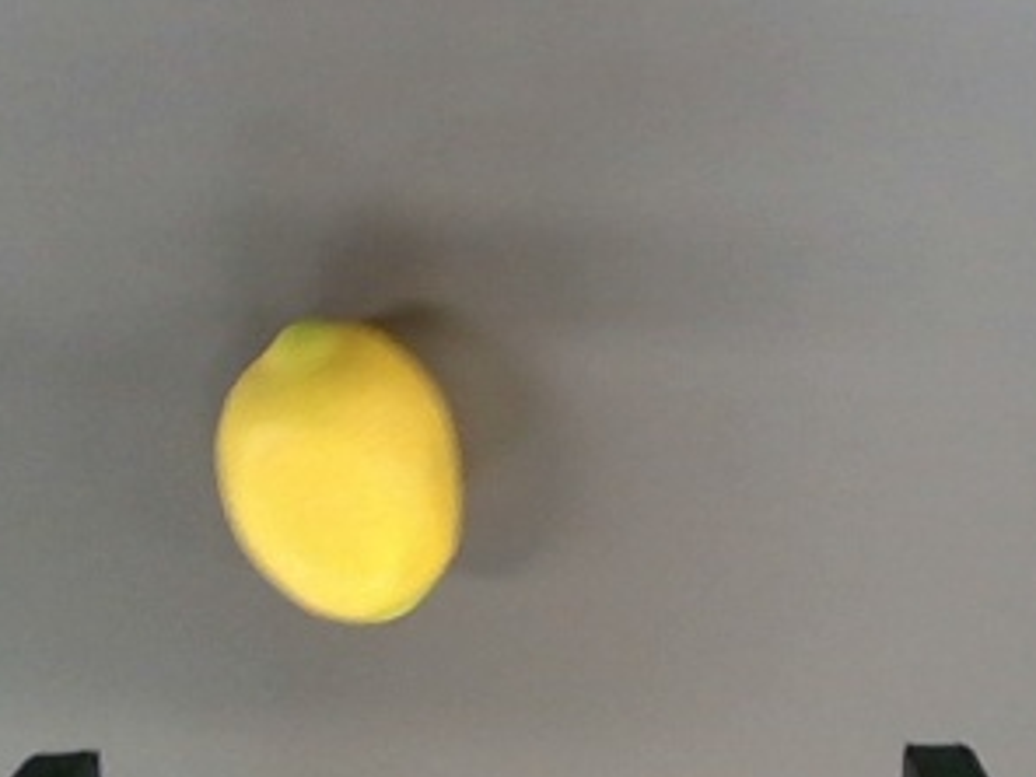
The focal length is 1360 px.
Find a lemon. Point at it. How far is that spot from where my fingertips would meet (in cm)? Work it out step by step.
Where the fingertips would meet: at (504, 771), depth ≈ 16.4 cm
Lemon: at (341, 446), depth ≈ 36.6 cm
Forward = object depth − fingertip depth = 36.6 − 16.4 = 20.2 cm
Right of the fingertips ≈ -5.7 cm
Down from the fingertips ≈ -1.4 cm
Straight-line distance = √(forward² + right² + down²) = √(20.2² + (-5.7)² + (-1.4)²) = 21.0 cm
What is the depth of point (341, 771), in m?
0.465
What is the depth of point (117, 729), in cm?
46.9
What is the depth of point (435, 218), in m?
0.393
